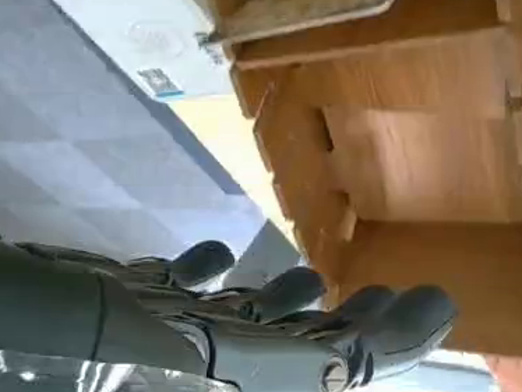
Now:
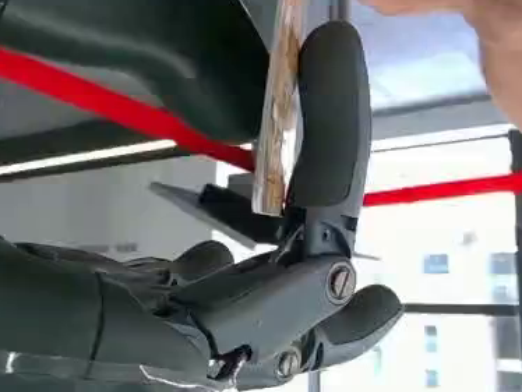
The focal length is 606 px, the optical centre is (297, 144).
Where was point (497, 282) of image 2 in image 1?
out of view
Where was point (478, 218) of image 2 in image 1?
out of view
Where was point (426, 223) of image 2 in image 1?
out of view
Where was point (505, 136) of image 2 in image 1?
out of view
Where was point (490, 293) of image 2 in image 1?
out of view
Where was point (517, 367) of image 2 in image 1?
out of view
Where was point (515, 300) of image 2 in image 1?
out of view
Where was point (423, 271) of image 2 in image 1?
out of view
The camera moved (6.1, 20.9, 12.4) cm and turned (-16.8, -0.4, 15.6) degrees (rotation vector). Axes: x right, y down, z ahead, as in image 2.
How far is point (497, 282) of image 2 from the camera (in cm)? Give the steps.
Same point in image 1: out of view, so can't triangulate
Depth by eye ≈ 324.4 cm
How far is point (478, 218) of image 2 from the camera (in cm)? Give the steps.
Same point in image 1: out of view, so can't triangulate
Depth by eye ≈ 339.1 cm
